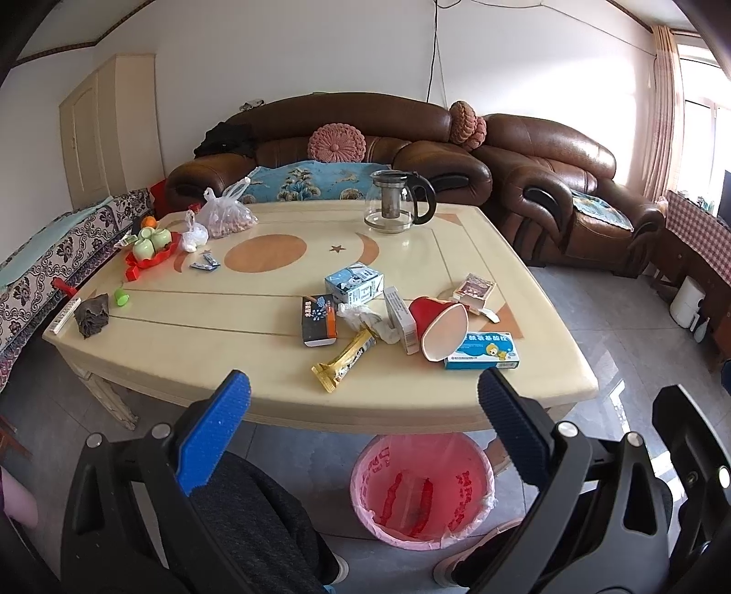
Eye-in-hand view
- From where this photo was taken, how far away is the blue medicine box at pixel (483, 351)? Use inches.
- Close to 14.6 in.
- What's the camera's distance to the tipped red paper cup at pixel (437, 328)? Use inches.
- Roughly 13.8 in from the viewpoint.
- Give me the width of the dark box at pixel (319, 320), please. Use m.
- Somewhere near 0.052 m.
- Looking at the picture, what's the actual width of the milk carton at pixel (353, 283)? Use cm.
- It's about 9.1 cm across.
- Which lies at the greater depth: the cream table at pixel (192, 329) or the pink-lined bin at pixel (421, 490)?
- The farther one is the pink-lined bin.
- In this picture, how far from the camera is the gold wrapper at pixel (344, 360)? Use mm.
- Somewhere near 354 mm.
